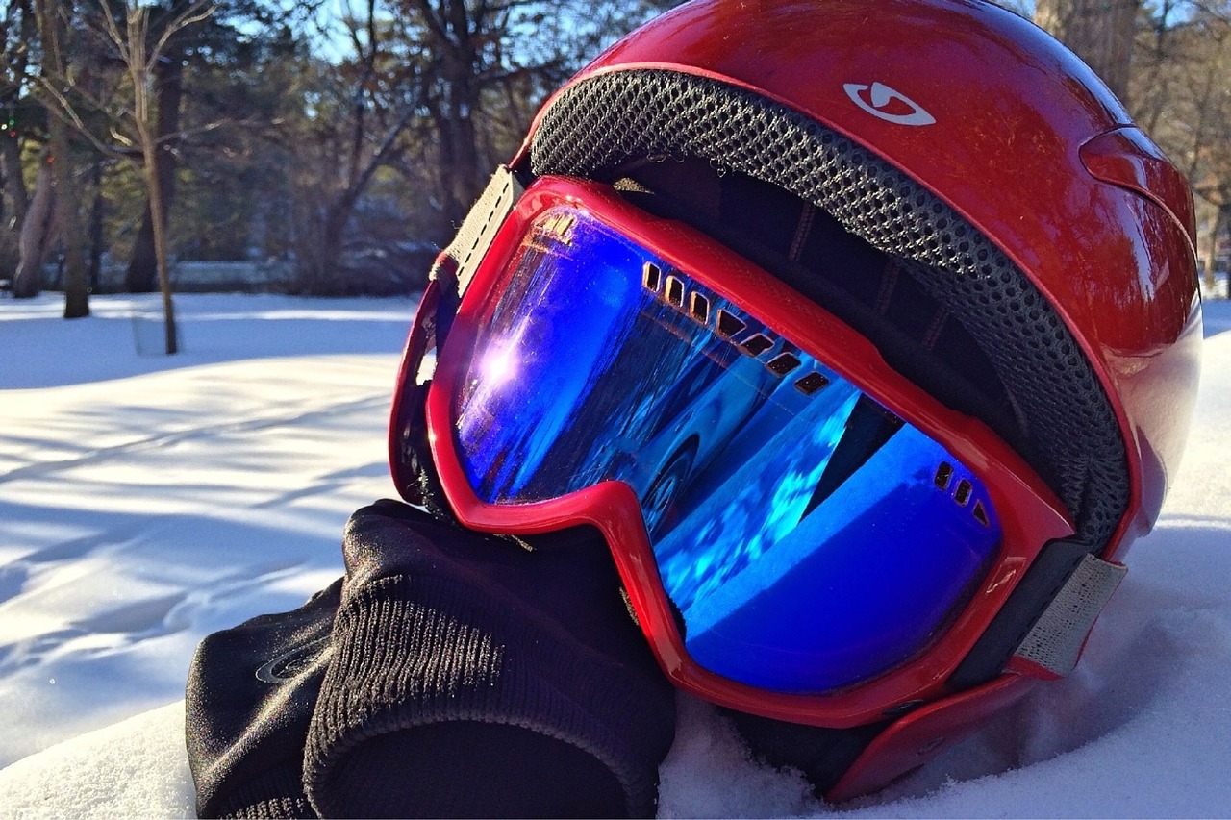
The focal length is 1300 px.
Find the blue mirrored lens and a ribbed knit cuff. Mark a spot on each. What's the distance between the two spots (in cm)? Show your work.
Blue mirrored lens: pixel (720, 461), depth ≈ 35.1 cm
Ribbed knit cuff: pixel (478, 711), depth ≈ 30.9 cm
Gap across the image ≈ 8.4 cm
Depth gap = 35.1 − 30.9 = 4.2 cm
Total distance = √(gap across the image² + depth gap²) = √(8.4² + 4.2²) = 9.4 cm
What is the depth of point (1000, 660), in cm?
34.5
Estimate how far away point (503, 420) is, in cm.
40.2
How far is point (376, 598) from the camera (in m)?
0.34
